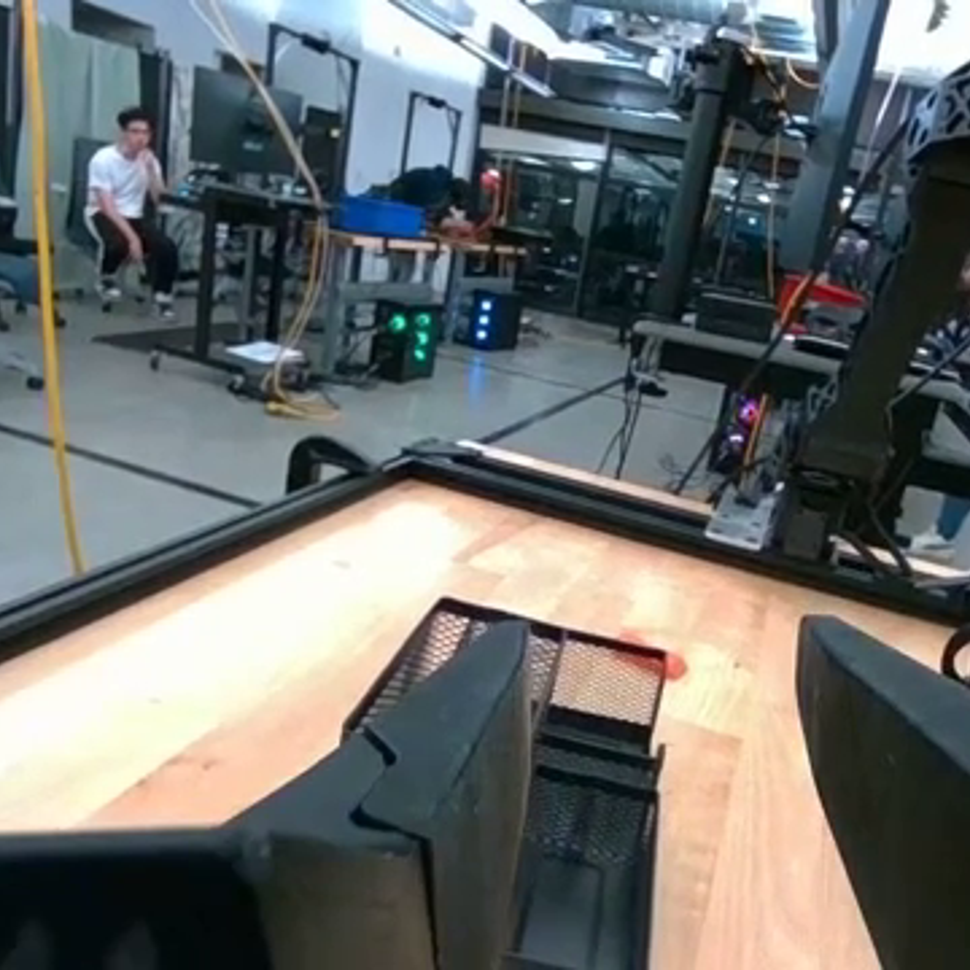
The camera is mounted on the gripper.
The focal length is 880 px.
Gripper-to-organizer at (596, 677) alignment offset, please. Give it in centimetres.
Left: 0.4 cm, down: 19.3 cm
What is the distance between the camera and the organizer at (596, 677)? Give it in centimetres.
46.1 cm
